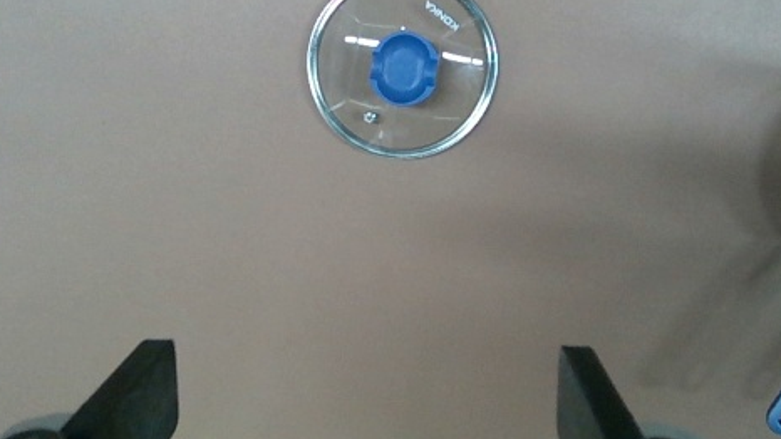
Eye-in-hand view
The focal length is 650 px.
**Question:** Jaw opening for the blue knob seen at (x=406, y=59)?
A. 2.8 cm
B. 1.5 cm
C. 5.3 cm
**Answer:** C. 5.3 cm

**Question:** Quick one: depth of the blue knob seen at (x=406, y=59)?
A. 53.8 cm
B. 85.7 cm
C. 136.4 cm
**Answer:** A. 53.8 cm

